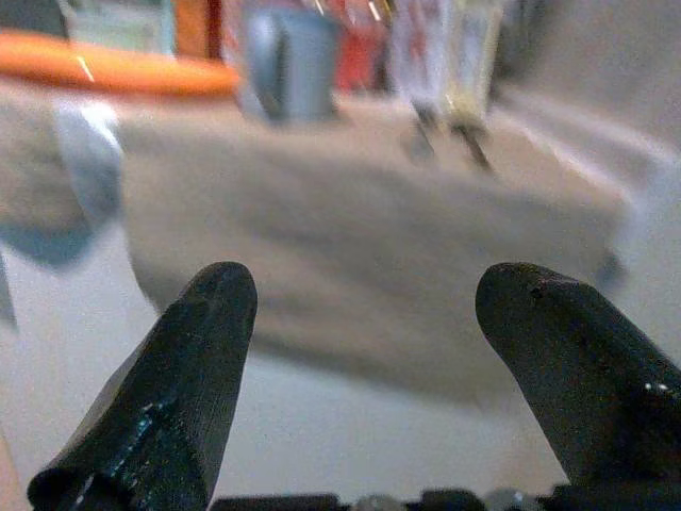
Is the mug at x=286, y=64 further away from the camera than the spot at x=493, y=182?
yes

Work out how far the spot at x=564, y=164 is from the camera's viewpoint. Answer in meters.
0.295m

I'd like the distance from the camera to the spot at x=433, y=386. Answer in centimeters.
35.4cm

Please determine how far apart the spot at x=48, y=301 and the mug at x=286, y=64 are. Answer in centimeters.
32.2cm

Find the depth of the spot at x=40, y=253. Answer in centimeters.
39.0cm

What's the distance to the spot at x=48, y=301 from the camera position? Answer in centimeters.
41.8cm

